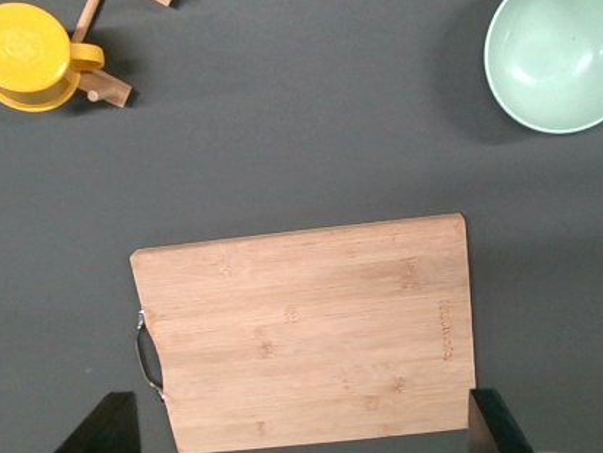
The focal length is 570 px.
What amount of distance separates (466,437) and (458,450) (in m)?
0.019

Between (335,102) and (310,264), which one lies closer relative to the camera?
(335,102)

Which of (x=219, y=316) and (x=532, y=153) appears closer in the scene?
(x=532, y=153)

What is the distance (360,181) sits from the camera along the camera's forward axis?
543mm

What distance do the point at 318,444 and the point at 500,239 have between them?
0.998 ft

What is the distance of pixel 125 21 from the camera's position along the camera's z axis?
0.518m

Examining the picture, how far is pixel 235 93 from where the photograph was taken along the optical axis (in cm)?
52.9

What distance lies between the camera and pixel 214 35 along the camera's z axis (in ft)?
1.689

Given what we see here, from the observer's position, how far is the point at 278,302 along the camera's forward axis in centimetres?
57.3

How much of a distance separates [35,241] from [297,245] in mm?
267

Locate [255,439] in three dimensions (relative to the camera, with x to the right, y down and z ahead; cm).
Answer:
(-4.9, 23.2, 62.7)

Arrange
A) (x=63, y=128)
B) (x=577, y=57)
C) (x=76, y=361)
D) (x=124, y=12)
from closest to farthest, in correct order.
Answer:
(x=577, y=57)
(x=124, y=12)
(x=63, y=128)
(x=76, y=361)

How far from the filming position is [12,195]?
0.576 m

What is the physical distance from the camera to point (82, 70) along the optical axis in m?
0.487

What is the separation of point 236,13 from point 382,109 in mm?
158

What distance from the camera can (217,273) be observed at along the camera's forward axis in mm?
570

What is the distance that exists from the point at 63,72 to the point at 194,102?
0.404 feet

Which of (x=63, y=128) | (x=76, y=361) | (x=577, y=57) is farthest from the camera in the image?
(x=76, y=361)

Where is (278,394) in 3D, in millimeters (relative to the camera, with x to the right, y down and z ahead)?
(-23, 177, 606)

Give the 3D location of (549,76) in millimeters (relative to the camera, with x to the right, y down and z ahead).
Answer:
(224, -135, 490)

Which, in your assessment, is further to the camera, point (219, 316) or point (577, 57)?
point (219, 316)

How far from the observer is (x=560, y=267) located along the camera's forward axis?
0.552 metres

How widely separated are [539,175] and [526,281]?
110 mm
